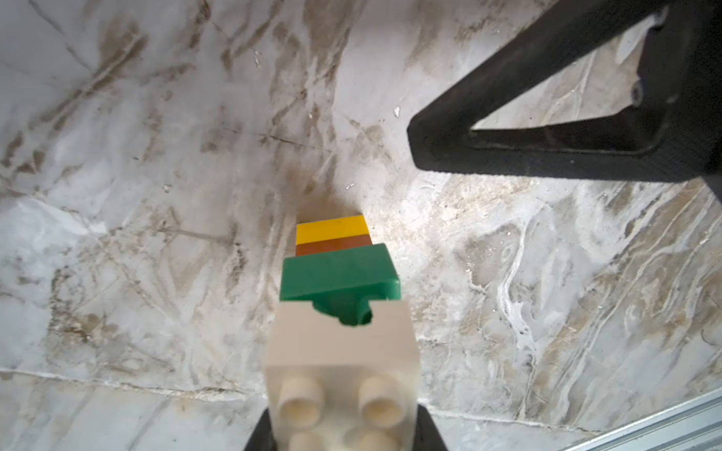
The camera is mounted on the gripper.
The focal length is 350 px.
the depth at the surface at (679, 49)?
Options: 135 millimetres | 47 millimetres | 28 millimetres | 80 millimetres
80 millimetres
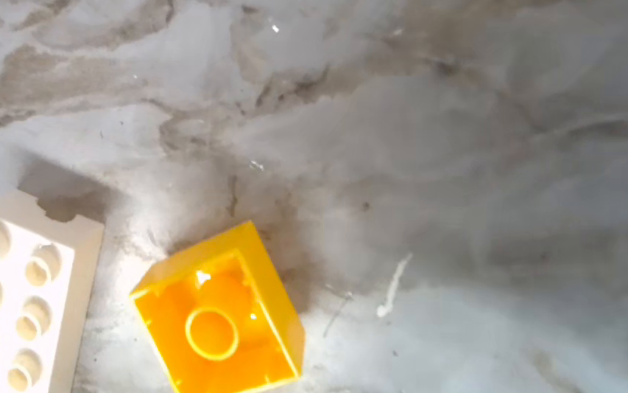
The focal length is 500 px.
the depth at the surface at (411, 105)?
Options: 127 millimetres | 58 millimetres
127 millimetres
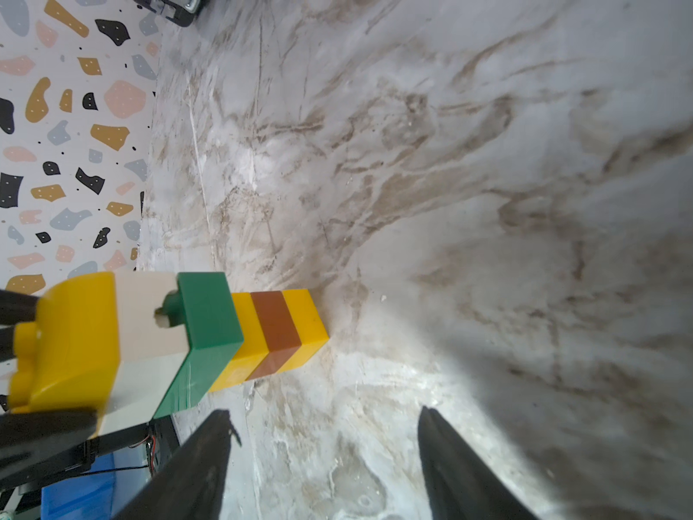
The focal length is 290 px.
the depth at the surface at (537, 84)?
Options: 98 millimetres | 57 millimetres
98 millimetres
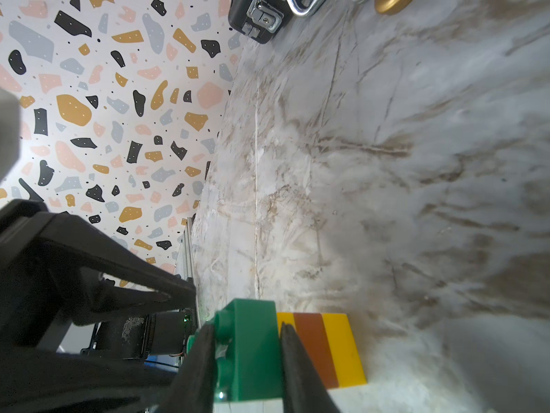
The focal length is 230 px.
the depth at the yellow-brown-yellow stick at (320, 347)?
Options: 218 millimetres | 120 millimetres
120 millimetres
